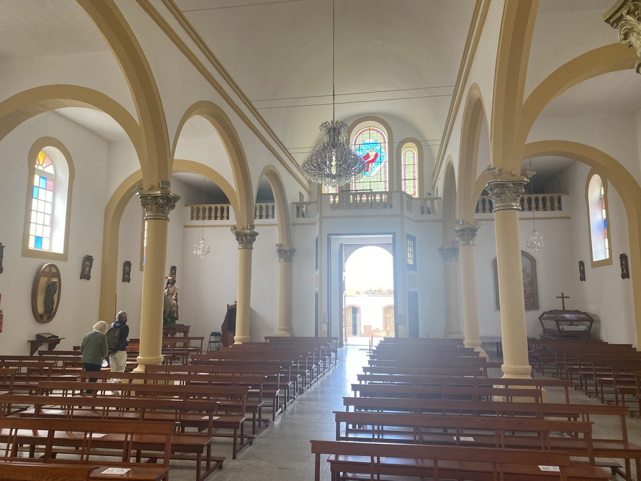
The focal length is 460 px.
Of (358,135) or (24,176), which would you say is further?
(358,135)

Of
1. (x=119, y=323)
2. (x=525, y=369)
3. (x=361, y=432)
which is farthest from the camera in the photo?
(x=119, y=323)

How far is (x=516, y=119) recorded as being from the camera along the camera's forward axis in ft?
25.0

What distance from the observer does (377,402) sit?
16.0 feet

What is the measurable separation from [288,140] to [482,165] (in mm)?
6915

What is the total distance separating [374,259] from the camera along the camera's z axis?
31938 millimetres

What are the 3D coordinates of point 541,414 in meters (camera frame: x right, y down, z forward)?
(2.62, 2.06, 5.48)

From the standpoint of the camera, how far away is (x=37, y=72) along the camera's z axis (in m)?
9.12

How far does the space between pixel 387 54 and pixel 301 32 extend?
10.3 ft

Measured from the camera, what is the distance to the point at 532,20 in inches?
256

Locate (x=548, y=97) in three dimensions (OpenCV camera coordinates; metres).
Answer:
(3.88, -2.44, 7.90)

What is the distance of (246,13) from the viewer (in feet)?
34.0

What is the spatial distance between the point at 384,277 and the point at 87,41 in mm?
25657

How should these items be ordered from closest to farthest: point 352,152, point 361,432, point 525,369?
point 361,432 → point 525,369 → point 352,152

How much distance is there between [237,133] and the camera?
12070 mm

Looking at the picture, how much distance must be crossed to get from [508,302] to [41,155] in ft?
40.1

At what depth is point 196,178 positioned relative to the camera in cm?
1998

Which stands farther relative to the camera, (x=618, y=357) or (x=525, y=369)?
(x=618, y=357)

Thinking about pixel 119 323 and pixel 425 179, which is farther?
pixel 425 179

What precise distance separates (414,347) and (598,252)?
801 cm

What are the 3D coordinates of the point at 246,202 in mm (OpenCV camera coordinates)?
(-2123, -1084, 13250)

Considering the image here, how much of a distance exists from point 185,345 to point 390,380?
9723 millimetres

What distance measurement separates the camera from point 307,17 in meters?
11.5
